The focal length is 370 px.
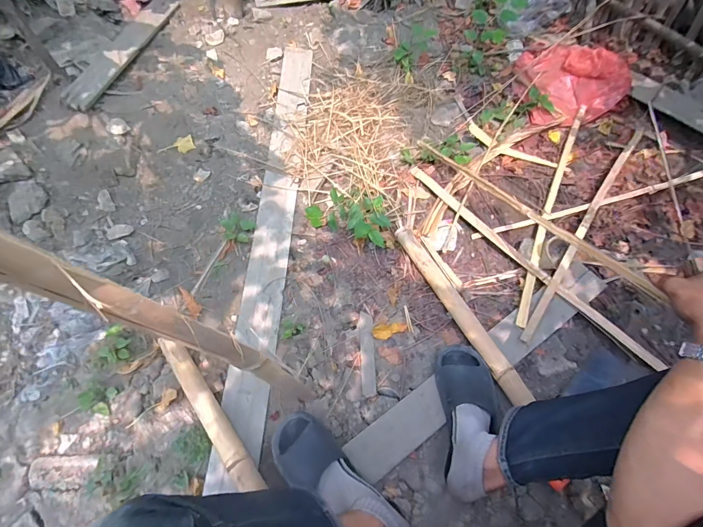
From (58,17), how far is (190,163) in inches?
27.50

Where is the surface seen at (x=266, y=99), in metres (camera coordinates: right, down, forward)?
(-0.301, -0.579, 1.306)

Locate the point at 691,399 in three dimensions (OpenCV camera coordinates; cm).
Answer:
(35.7, 14.3, 38.4)

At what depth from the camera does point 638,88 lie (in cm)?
117.6

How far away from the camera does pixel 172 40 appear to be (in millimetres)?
1334

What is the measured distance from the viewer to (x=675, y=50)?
121.2cm

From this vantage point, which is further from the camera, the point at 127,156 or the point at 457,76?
the point at 457,76

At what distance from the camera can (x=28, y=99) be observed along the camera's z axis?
1.178 metres

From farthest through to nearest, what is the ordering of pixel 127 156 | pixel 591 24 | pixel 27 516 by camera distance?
pixel 591 24 → pixel 127 156 → pixel 27 516

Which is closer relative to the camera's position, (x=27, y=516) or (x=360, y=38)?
(x=27, y=516)

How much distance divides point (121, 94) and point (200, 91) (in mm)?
244

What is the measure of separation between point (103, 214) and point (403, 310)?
3.021 ft

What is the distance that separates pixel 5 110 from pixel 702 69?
2.210 metres

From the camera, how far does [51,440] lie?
829 mm

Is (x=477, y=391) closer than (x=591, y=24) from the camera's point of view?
Yes

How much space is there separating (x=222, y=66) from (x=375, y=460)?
1353 millimetres

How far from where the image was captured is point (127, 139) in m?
1.184

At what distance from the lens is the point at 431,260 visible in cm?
99.2

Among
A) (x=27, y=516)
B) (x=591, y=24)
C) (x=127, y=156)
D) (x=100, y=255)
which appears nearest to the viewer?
(x=27, y=516)

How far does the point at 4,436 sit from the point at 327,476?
72.1 cm

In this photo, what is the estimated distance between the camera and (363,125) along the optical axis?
1203 millimetres

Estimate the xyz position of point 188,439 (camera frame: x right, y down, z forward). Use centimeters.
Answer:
(-36.1, 39.1, 83.6)

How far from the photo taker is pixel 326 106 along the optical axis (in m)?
1.268
